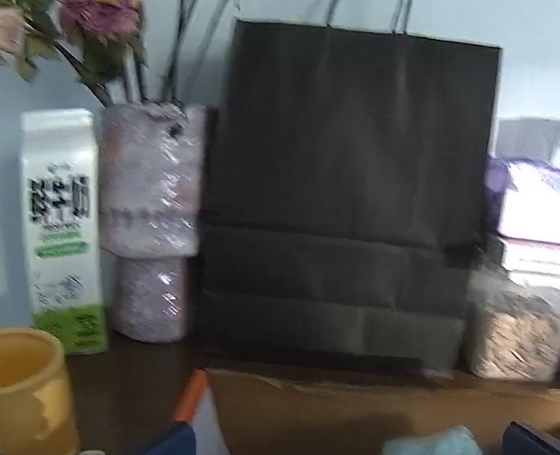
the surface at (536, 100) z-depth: 50.1 centimetres
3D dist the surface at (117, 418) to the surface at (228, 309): 16.3 centimetres
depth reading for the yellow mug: 23.4 centimetres
